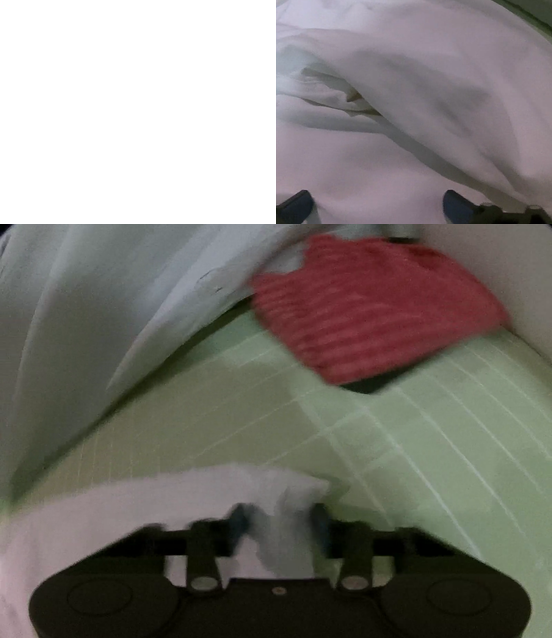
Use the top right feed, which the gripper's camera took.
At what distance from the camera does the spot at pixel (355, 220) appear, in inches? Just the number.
5.2
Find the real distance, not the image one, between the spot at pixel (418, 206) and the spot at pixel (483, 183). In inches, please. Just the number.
2.2
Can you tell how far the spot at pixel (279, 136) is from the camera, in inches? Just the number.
5.7
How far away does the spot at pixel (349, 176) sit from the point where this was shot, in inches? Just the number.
5.7
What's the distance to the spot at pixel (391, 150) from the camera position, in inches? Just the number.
6.3
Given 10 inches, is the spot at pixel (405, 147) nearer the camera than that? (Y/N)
Y
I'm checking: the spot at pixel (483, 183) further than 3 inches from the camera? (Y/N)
Y
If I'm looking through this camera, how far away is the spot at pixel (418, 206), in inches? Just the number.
5.8
